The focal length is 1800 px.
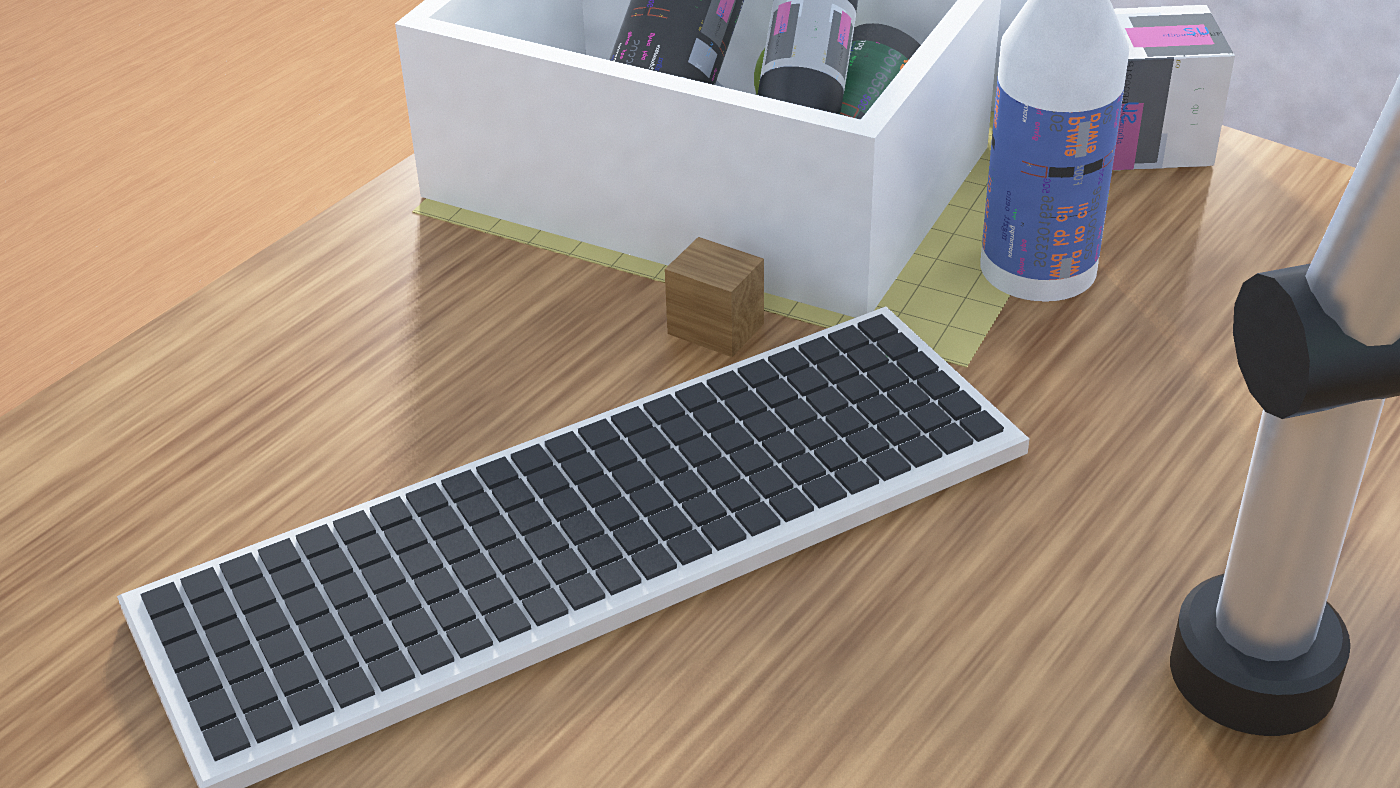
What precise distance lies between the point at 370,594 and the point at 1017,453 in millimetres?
331

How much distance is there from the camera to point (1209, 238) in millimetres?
1066

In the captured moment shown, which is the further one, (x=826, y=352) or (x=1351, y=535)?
(x=826, y=352)

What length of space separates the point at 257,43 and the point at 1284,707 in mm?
2485

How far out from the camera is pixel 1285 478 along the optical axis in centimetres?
70.6

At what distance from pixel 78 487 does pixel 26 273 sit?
5.461ft

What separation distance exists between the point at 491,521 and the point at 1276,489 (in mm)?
366

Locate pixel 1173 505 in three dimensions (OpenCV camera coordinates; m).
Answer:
(0.235, 0.055, 0.892)

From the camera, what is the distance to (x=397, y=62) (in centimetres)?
287.9

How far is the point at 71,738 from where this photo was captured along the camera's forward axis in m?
0.795

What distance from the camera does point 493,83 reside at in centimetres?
103.4

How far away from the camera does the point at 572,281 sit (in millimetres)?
1048

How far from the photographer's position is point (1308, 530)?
71.7 cm

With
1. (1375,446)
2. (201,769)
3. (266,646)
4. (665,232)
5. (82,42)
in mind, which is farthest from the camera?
(82,42)

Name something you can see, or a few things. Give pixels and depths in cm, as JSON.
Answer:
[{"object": "block", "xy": [715, 296], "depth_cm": 97.0}]

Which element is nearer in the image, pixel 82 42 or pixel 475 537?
pixel 475 537

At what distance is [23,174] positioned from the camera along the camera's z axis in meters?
2.651

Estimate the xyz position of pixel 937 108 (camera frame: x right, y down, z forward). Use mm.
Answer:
(135, -163, 1023)
